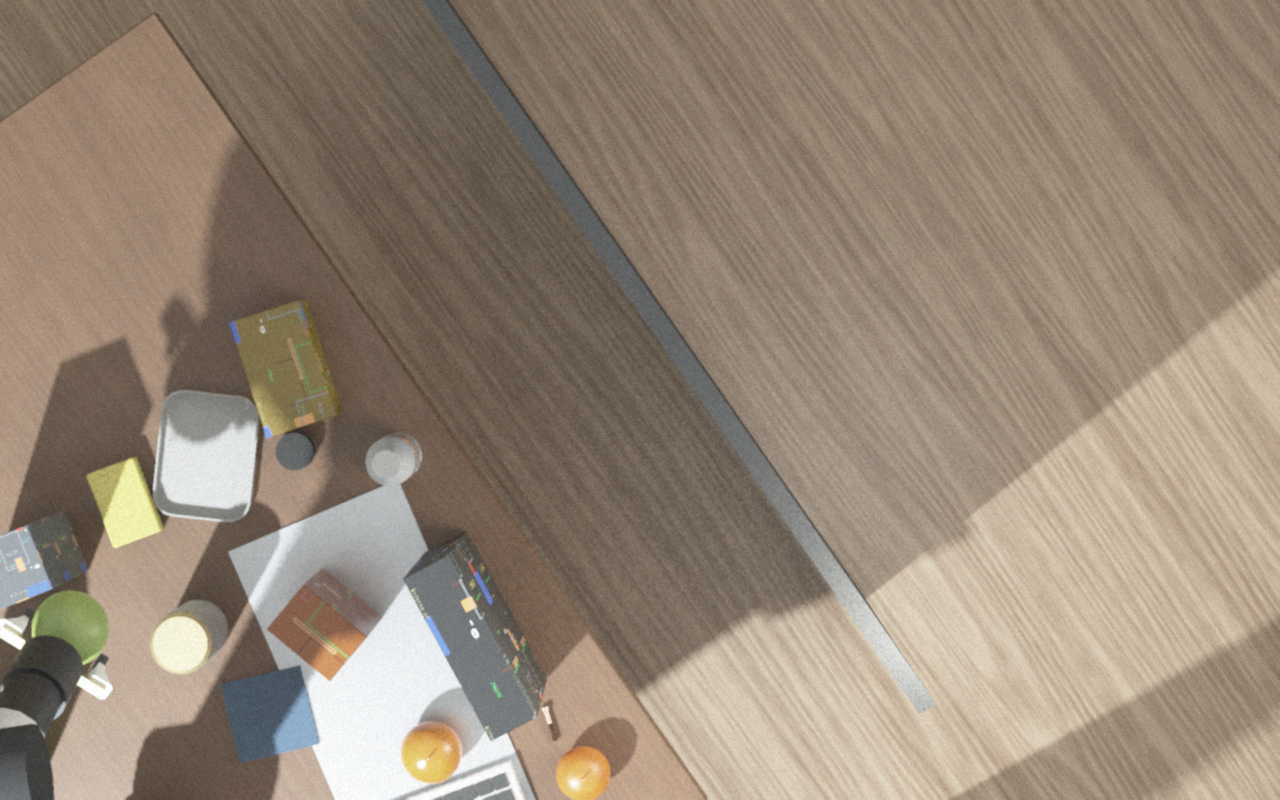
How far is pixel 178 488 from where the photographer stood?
298.6 cm

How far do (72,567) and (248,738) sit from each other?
27.5 centimetres

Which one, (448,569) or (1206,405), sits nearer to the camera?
(448,569)

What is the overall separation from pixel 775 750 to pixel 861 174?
2.591ft

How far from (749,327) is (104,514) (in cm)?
102.4

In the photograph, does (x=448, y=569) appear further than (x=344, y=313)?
No

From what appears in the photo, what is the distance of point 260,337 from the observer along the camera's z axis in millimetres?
2918

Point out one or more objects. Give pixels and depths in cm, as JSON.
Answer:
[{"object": "sponge", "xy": [125, 501], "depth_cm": 296.4}, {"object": "tile", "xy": [270, 714], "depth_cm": 299.4}]

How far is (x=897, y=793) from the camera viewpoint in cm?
366.6

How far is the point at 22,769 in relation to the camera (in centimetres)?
248.7

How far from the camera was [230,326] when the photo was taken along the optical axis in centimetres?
291.8

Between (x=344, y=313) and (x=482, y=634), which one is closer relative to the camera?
(x=482, y=634)

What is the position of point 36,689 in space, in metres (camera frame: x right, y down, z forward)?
(-0.589, 0.282, 2.627)

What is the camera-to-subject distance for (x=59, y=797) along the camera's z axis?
3.006m

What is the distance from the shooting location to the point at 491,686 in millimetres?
2730

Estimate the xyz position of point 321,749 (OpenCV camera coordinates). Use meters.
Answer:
(-0.355, 0.389, 2.999)

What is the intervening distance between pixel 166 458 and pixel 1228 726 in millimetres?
1534

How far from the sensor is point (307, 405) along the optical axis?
292.1cm
